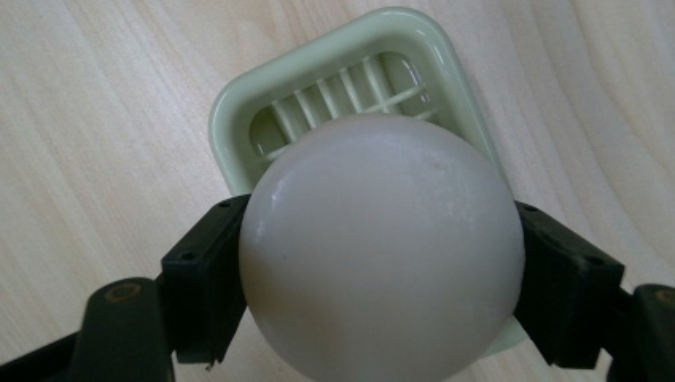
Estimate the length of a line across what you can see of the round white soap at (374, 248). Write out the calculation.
Actual size: about 6.4 cm
Edge pixels: (241, 248), (522, 248)
Size in pixels = 522 - 241 = 281 px
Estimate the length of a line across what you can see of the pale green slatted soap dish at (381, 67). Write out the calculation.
Actual size: about 7.8 cm
Edge pixels: (213, 107), (471, 92)
Size in pixels = sqrt((471 - 213)^2 + (107 - 92)^2) = 258 px
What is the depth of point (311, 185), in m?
0.072
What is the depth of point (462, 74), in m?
0.102
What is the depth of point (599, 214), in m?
0.142
